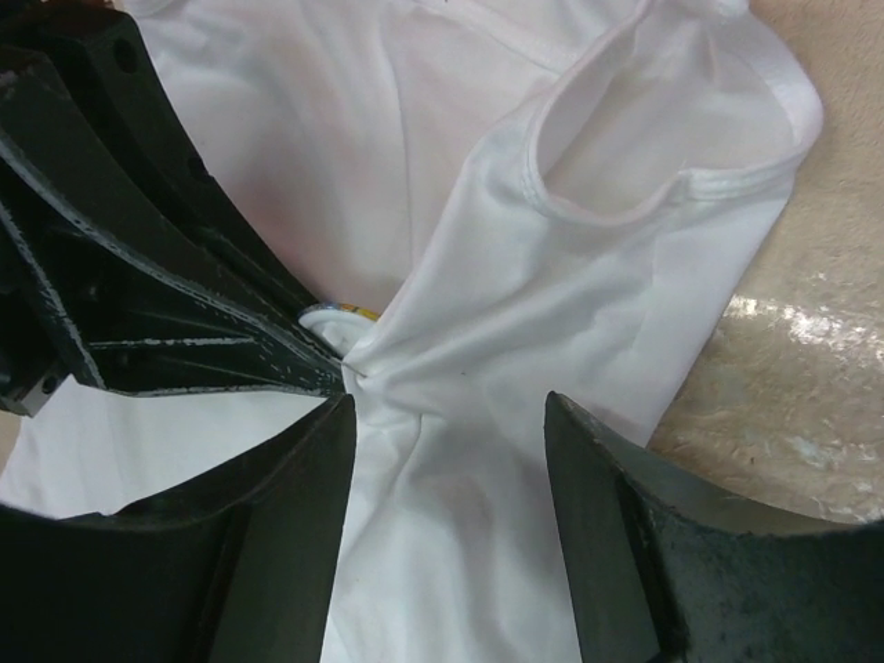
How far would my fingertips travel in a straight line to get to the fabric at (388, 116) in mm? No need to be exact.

110 mm

